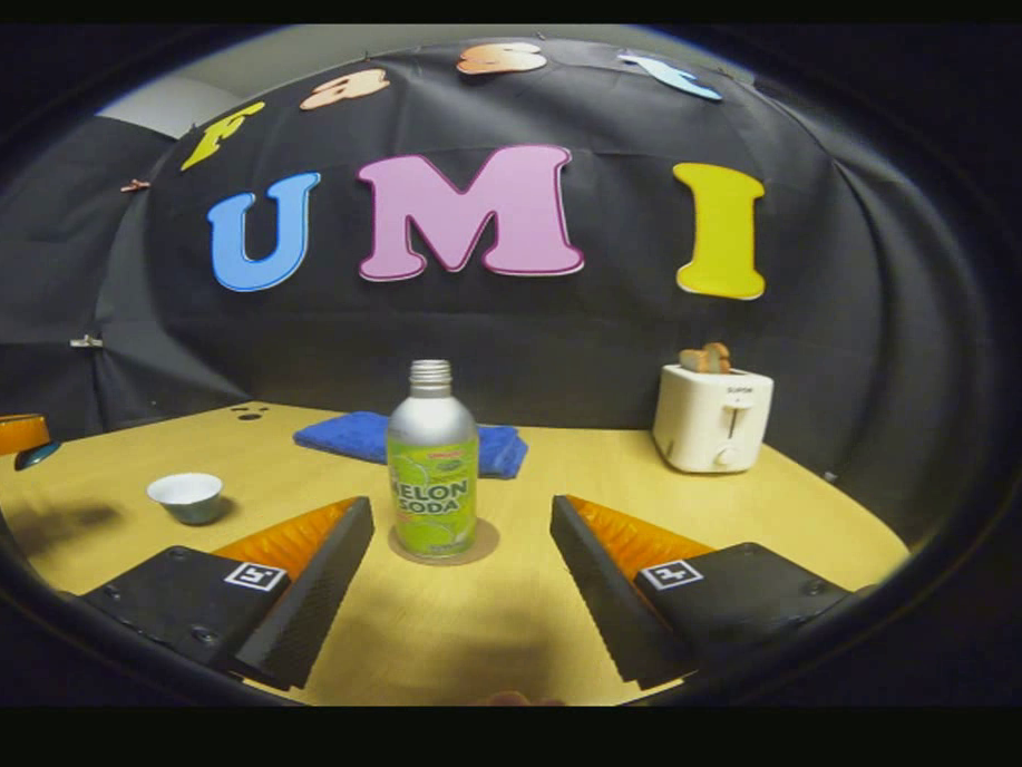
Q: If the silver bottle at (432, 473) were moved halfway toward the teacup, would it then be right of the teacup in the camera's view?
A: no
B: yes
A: B
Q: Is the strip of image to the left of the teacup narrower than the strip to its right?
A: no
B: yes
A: B
